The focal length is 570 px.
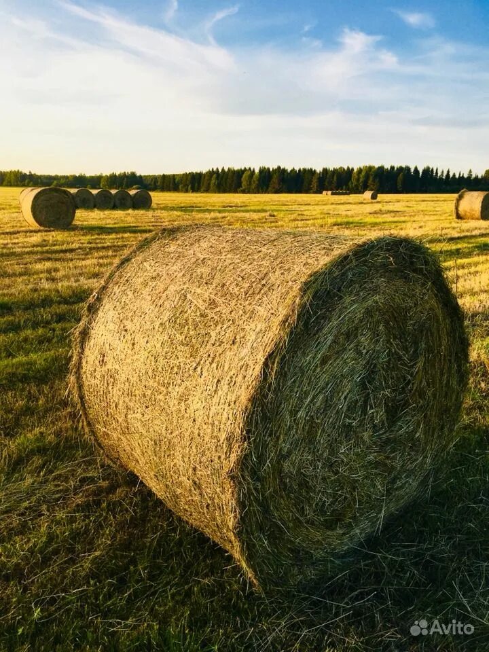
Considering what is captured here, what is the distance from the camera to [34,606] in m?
3.09

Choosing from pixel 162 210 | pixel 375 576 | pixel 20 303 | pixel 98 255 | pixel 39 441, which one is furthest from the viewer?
pixel 162 210

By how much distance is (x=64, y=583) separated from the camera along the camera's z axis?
324 centimetres

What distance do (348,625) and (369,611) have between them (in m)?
0.17

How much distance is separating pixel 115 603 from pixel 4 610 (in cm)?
58

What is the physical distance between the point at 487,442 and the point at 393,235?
7.41 feet

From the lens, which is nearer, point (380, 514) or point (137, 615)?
point (137, 615)

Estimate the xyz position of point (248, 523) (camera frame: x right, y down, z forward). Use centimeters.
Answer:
(2, 105, 303)

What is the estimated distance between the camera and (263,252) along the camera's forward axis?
353 centimetres

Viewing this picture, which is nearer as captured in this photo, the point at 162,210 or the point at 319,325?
the point at 319,325

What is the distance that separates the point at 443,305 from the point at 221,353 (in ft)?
5.86

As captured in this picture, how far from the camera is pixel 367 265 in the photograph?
3.35 m

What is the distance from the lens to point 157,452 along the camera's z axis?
3.49 metres

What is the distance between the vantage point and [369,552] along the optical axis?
366cm

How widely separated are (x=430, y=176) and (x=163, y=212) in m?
60.8

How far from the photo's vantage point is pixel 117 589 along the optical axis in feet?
10.6

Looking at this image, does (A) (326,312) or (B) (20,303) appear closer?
(A) (326,312)

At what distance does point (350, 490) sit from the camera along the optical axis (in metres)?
3.59

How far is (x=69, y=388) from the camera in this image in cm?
432

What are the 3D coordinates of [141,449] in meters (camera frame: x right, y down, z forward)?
(-0.66, 0.79, 3.67)

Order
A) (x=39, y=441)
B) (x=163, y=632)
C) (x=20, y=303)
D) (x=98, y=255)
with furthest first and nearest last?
(x=98, y=255) > (x=20, y=303) > (x=39, y=441) > (x=163, y=632)

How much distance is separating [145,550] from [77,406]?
4.41 ft

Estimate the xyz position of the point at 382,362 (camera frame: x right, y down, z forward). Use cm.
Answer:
(87, 23, 363)
